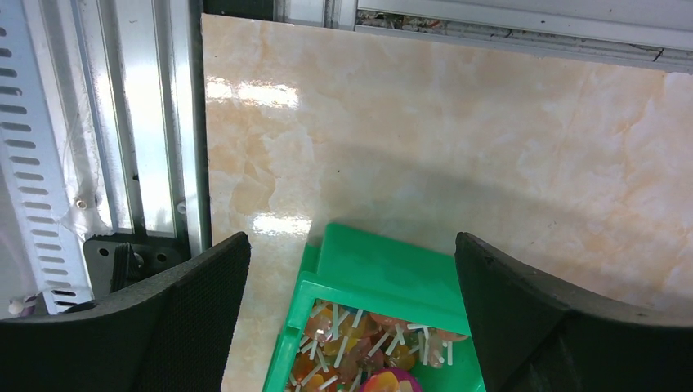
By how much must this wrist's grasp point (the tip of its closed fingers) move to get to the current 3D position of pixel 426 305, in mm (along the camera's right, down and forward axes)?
(38, 36, 30)

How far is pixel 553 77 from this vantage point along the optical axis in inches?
7.90

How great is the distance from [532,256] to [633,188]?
76mm

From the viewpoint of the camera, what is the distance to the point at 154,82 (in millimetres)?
208

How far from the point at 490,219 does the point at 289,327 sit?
0.147 m

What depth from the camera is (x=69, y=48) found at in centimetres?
19.9

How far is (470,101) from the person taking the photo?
8.17 inches

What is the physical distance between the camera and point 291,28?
0.195 metres

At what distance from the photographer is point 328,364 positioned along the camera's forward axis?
9.75 inches

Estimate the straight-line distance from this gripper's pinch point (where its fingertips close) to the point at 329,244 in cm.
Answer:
6.7

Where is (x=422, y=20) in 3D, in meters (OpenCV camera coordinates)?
(0.042, -0.107, 0.213)

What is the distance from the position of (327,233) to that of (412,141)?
3.11 inches

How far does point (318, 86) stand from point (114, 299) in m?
0.158

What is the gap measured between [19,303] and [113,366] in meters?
0.301

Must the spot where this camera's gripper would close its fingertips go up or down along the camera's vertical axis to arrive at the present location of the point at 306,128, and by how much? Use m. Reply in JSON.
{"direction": "up", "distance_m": 0.061}

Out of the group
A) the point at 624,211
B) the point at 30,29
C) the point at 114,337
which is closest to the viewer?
the point at 114,337

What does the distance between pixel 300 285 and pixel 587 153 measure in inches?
7.51

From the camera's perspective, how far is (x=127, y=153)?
22.9cm

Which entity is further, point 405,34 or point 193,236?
point 193,236

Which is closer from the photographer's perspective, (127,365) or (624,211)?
(127,365)

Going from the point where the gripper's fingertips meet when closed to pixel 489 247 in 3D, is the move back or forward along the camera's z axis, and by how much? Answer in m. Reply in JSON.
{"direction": "back", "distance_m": 0.026}

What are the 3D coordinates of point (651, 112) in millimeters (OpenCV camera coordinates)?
(177, -50, 207)

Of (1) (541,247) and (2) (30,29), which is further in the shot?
(1) (541,247)

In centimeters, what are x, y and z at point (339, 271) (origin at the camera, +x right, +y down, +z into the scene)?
(-0.7, 4.0, 18.9)

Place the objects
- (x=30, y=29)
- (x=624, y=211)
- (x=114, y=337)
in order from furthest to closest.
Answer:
1. (x=624, y=211)
2. (x=30, y=29)
3. (x=114, y=337)

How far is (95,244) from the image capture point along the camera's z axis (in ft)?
0.800

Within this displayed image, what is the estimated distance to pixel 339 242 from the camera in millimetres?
220
